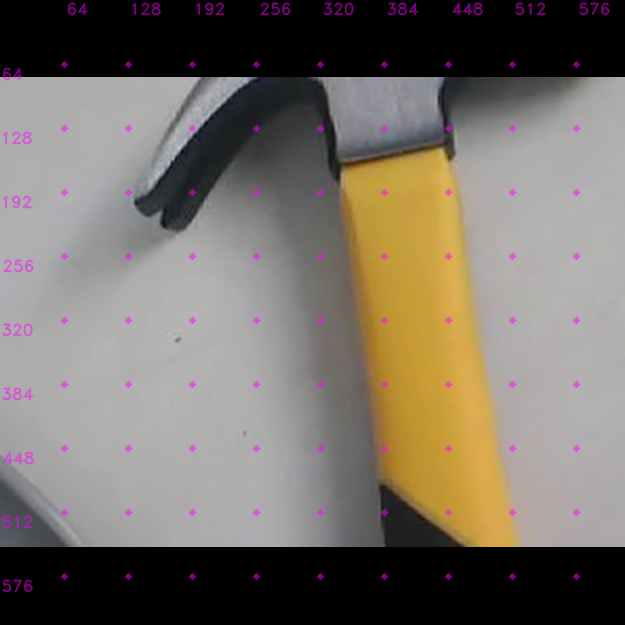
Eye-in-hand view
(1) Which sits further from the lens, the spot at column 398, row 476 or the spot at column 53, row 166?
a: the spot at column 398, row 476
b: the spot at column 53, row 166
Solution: b
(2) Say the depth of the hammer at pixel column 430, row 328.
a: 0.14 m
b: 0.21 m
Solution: b
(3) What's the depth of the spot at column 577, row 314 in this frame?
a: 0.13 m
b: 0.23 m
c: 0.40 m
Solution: b
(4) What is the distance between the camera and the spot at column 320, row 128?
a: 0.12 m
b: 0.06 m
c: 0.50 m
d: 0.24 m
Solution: d
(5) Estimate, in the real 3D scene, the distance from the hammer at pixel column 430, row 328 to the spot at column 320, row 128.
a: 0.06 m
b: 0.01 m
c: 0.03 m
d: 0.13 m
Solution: a
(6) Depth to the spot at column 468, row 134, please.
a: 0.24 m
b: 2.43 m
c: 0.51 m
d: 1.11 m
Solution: a
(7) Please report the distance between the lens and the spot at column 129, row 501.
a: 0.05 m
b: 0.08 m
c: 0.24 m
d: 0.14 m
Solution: c
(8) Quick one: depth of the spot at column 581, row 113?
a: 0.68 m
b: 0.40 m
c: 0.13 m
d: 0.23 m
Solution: d
